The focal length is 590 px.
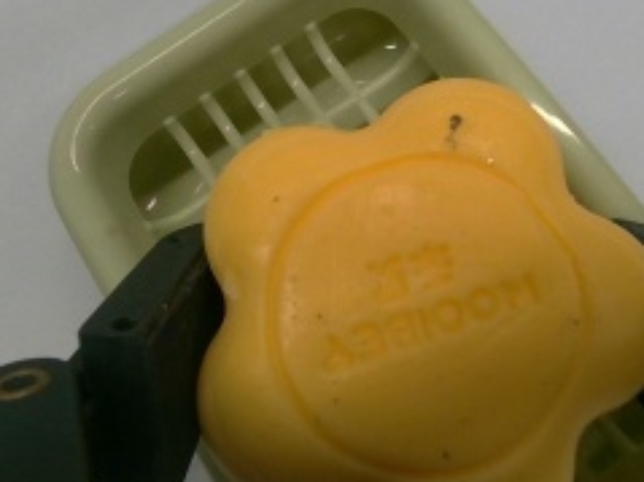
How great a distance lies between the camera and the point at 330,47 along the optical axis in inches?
4.81

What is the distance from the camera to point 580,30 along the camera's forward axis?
0.440 feet

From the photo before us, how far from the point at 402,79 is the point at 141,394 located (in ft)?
0.270

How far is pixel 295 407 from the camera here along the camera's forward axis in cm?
6.4

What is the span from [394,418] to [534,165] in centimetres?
3.3

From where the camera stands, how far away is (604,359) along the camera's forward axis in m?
0.066

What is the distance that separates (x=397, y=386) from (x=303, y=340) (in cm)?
1.1

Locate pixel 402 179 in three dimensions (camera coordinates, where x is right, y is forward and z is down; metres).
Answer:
(0.009, 0.064, -0.007)

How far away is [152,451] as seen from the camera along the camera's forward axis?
0.069 m

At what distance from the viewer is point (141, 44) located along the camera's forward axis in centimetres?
14.6

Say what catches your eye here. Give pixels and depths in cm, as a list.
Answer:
- pale green slotted soap dish (189, 106): 11.8 cm
- orange flower-shaped soap (432, 319): 6.3 cm

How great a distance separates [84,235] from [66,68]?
0.063m

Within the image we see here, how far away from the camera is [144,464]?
0.228ft

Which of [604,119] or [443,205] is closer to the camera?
[443,205]

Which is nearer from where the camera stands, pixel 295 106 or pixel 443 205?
pixel 443 205

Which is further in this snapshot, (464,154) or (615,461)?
(615,461)

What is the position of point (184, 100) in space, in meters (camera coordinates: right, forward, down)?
(-0.027, 0.117, -0.028)

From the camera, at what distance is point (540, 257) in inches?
2.50
